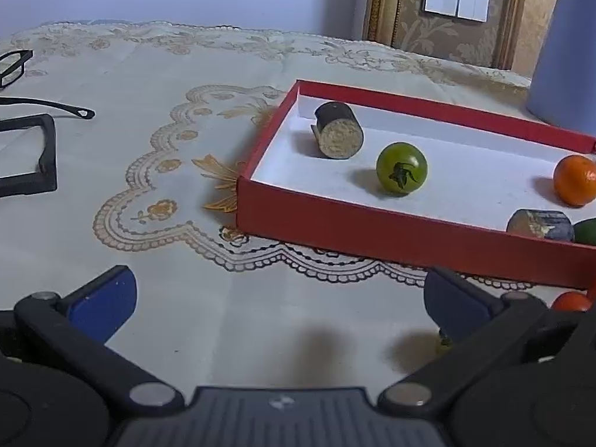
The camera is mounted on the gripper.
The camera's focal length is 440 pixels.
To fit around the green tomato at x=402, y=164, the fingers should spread 0.034m.
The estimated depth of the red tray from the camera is 0.341m.
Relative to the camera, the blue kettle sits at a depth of 0.414m.
